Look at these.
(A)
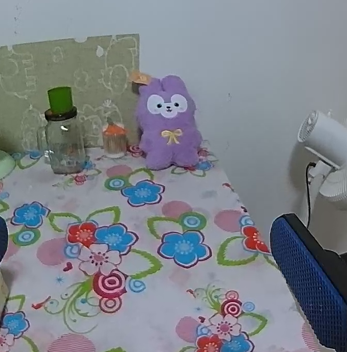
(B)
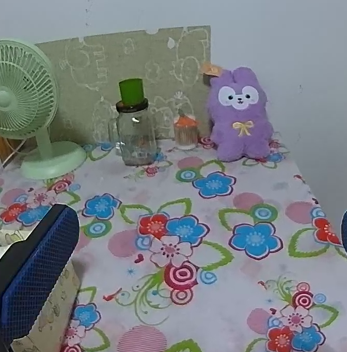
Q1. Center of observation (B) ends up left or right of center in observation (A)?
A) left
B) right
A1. A) left

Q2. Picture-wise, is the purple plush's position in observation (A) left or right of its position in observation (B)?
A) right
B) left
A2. B) left

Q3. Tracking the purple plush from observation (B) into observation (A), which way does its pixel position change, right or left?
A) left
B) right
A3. A) left

